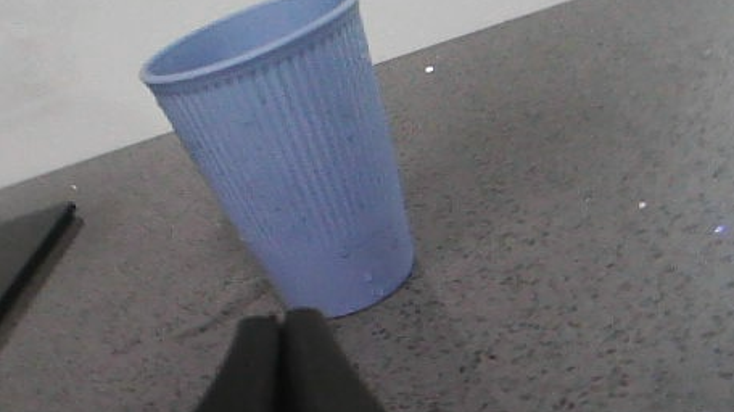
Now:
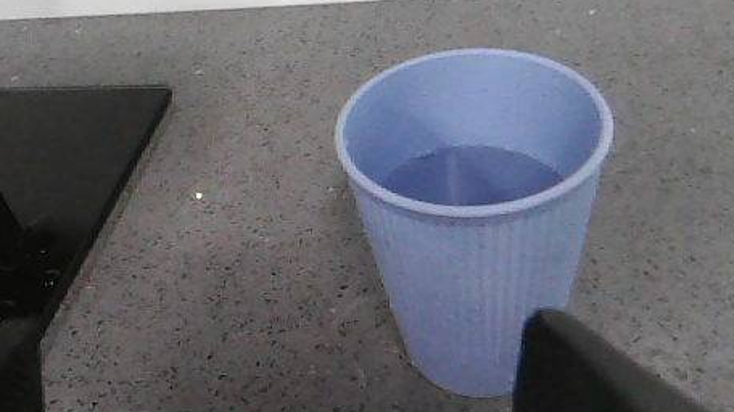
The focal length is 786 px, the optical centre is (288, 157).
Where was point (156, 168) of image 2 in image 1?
[60, 262]
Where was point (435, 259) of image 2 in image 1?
[234, 131]
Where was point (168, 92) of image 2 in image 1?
[72, 205]
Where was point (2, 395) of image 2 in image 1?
on the gripper
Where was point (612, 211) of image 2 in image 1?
[462, 162]
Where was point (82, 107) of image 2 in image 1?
out of view
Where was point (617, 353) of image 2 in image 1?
on the gripper
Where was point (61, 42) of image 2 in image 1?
out of view
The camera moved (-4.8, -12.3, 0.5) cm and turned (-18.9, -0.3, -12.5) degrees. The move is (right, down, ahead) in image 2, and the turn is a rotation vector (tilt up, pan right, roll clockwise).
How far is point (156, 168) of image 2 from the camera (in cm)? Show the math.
In image 1: (60, 262)
Lens distortion: small
Corrected for the turn = (60, 262) rotated by (18.9, 0.3, 12.5) degrees = (71, -51)
Parallax in y = -51 - 168 = -219 px
Pixels from centre = -51 - 157 = -208 px
Depth = (focal length × move down - pixels from centre × move ahead) / parallax = (786 × (-12.3) - (-208) × 0.5) / (-219) = (-9667.8 - (-104)) / (-219) = -9563.8 / (-219) = 43.7 cm
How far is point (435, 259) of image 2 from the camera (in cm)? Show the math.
In image 1: (234, 131)
Lens distortion: small
Corrected for the turn = (234, 131) rotated by (18.9, 0.3, 12.5) degrees = (272, -151)
Parallax in y = -151 - 259 = -410 px
Pixels from centre = -151 - 157 = -308 px
Depth = (focal length × move down - pixels from centre × move ahead) / parallax = (786 × (-12.3) - (-308) × 0.5) / (-410) = (-9667.8 - (-154)) / (-410) = -9513.8 / (-410) = 23.2 cm
